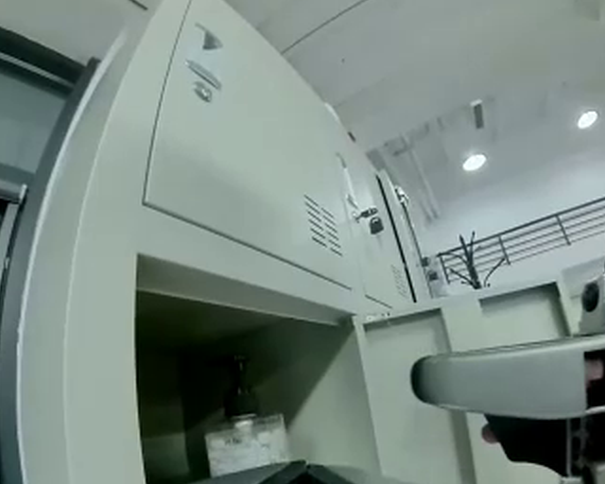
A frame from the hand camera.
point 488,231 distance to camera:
551.3 centimetres
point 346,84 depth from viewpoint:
166.1 centimetres
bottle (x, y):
246,437
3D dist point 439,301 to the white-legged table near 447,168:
no white-legged table in view
